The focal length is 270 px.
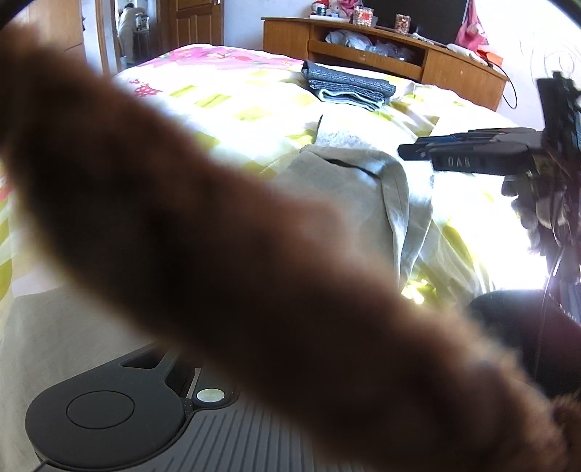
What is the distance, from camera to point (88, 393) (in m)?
0.049

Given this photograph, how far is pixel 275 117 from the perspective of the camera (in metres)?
0.378

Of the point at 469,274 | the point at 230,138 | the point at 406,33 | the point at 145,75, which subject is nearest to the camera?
the point at 469,274

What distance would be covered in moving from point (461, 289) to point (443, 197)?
0.425 ft

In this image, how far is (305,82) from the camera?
0.533 metres

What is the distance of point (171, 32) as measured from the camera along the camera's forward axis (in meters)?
2.030

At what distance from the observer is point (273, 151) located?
0.319 m

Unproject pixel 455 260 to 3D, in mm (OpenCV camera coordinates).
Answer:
(163, 10, 231)

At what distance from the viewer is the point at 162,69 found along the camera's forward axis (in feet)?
2.126

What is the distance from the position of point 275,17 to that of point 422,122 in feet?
4.550

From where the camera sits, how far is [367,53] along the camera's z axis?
102.4 centimetres

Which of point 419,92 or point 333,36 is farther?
point 333,36

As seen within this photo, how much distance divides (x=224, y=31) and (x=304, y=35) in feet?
4.106

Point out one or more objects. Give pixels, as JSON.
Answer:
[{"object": "blurred brown furry mass", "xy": [232, 254]}]

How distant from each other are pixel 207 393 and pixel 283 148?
310 mm

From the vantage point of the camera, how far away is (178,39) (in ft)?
6.702

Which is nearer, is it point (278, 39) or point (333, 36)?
point (333, 36)

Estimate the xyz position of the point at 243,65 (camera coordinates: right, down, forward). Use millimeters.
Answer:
(-137, -544, 657)
